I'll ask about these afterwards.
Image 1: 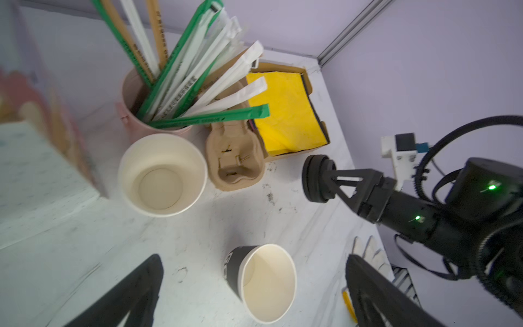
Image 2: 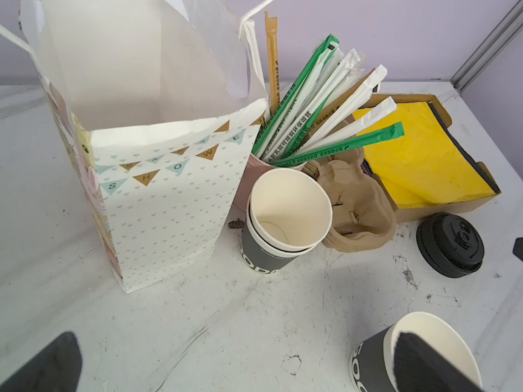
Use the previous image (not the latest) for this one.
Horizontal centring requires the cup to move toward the right.
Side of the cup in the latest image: right.
